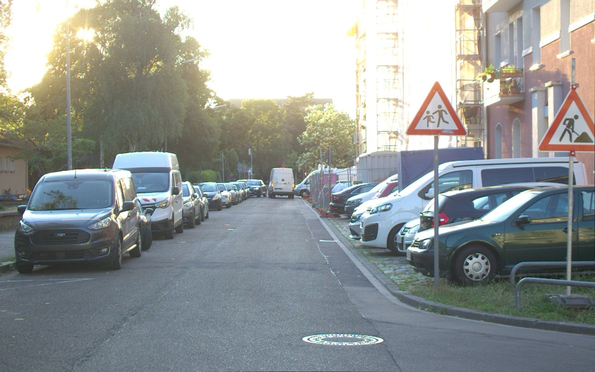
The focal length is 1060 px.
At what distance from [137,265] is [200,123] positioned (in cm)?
5775

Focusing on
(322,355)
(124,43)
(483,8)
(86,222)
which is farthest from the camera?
(124,43)

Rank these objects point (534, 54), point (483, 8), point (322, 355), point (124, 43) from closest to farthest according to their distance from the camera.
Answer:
point (322, 355) → point (534, 54) → point (483, 8) → point (124, 43)

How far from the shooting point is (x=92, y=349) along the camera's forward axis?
32.4 feet

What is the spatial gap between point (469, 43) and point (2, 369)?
36.1m

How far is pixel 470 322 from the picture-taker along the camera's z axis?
12.2 meters

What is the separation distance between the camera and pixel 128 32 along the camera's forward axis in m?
58.6

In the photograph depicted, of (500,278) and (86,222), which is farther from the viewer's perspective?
(86,222)

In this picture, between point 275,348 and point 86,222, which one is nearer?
point 275,348

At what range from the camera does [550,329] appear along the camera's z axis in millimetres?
11228

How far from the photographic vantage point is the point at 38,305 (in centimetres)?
1352

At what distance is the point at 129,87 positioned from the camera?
60587 millimetres

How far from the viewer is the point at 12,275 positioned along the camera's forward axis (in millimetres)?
18388

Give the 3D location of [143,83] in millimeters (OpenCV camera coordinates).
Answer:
(-8508, -5472, 59455)

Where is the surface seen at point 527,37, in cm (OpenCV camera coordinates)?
(834, -515, 3816)

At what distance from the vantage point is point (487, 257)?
15.1 metres

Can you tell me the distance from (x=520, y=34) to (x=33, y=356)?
32.5 meters

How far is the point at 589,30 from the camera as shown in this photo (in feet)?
99.0

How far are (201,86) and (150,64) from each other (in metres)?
19.1

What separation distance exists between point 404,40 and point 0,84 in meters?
25.4

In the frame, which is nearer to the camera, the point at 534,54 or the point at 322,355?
the point at 322,355

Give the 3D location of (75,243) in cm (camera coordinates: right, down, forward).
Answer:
(-369, 103, 1782)

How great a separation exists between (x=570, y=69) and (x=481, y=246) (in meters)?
18.4
